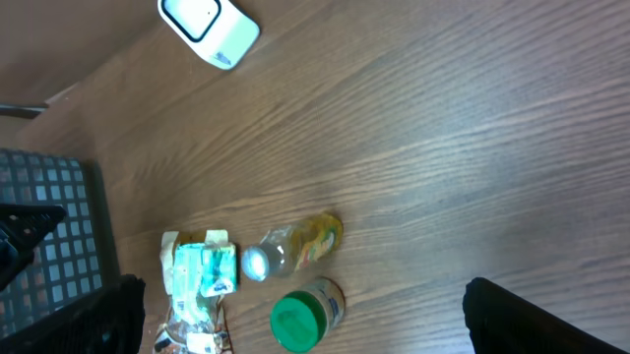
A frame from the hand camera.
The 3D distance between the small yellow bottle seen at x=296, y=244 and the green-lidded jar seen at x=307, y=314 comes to 0.093 meters.
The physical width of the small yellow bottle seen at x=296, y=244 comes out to 0.049 meters.
